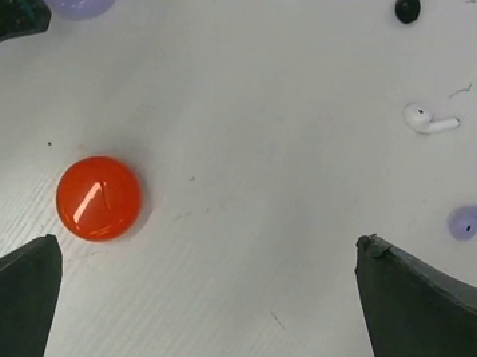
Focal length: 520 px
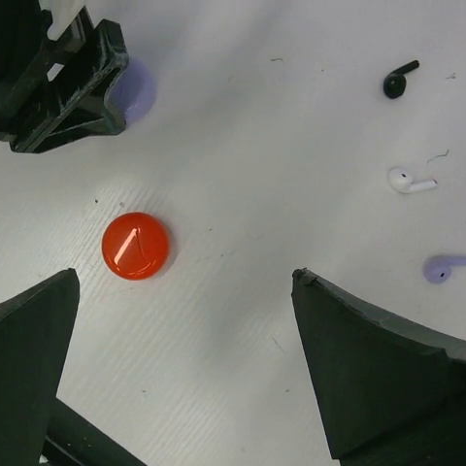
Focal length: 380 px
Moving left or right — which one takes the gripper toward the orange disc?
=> left
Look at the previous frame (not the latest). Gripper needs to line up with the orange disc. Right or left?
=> left
